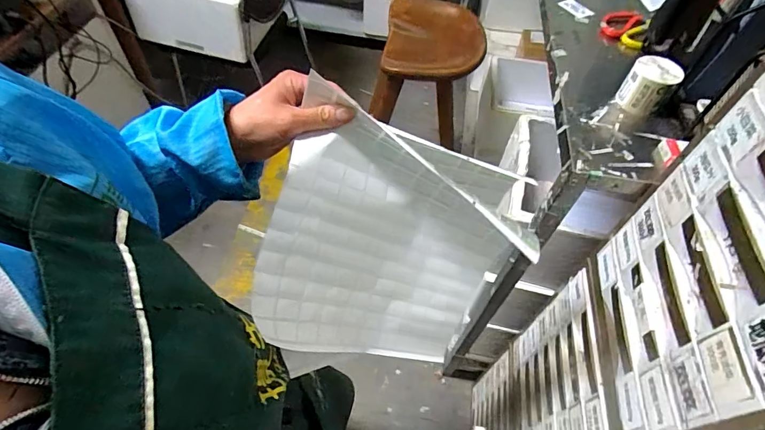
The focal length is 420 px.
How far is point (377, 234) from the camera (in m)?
0.44
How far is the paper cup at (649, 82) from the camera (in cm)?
62.6
